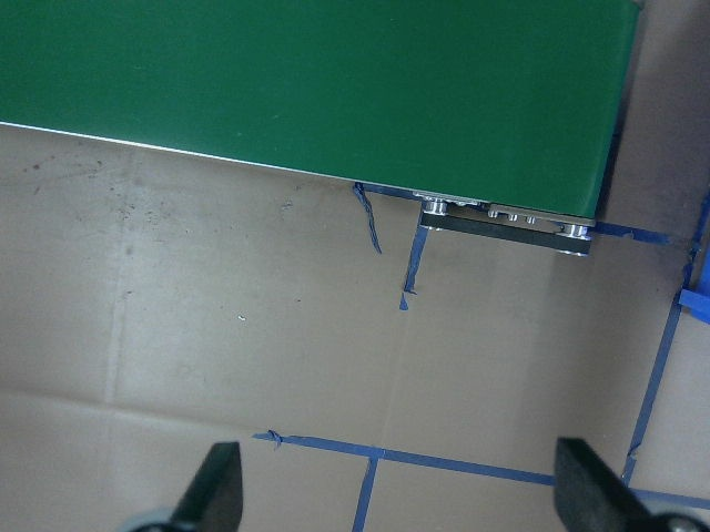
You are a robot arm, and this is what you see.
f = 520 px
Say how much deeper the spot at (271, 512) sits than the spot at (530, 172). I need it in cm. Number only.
12
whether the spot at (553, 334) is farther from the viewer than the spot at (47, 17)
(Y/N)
Y.
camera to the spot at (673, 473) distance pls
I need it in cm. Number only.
49
